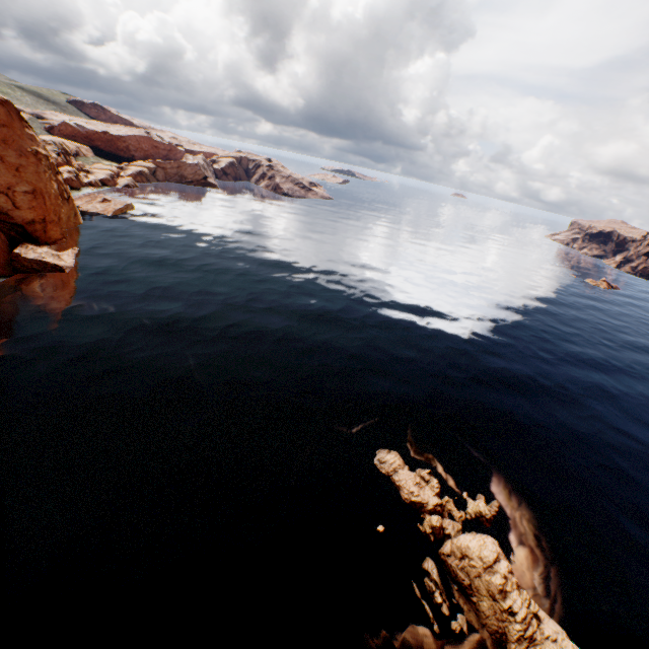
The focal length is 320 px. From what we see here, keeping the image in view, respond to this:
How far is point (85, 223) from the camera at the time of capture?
60969 mm

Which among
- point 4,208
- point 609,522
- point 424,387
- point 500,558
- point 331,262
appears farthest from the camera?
point 331,262

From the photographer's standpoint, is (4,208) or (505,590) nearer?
(505,590)

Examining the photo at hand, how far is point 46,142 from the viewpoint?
78.2 meters

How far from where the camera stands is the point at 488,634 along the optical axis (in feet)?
58.6

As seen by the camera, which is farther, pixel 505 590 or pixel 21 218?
pixel 21 218

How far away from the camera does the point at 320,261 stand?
68125 mm

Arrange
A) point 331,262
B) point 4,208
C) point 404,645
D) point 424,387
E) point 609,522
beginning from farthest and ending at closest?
point 331,262
point 4,208
point 424,387
point 609,522
point 404,645

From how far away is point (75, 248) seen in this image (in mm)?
49969

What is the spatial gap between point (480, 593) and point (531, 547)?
6862mm

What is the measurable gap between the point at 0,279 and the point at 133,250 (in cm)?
1800

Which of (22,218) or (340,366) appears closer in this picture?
(340,366)

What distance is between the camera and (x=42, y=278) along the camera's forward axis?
4122 cm

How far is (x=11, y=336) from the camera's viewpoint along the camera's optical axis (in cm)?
3105

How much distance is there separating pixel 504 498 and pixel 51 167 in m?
71.3

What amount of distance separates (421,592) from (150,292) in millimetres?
42678

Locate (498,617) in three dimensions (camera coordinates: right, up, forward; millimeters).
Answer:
(9454, -15904, 17641)

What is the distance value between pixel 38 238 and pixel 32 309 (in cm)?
2023

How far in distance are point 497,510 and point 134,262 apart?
55269 millimetres

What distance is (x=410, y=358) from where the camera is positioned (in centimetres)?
4128

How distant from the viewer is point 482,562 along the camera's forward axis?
19000 millimetres

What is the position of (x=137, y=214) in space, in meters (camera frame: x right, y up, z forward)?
(-41.48, 24.39, 71.94)

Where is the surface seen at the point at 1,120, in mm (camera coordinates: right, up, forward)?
(-42954, 27175, 43156)
